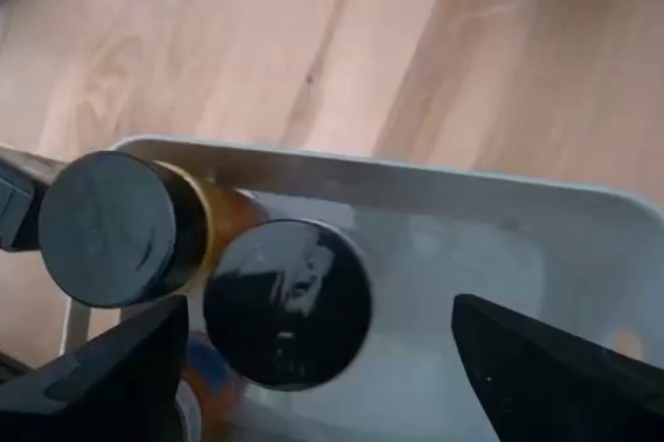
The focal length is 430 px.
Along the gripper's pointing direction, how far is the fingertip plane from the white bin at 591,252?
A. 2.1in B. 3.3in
B

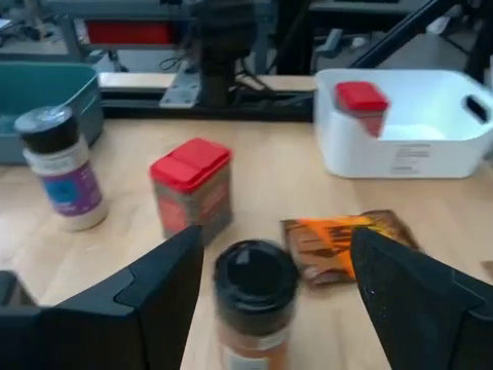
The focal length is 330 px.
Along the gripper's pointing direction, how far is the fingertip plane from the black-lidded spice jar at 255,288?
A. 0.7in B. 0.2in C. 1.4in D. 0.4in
C

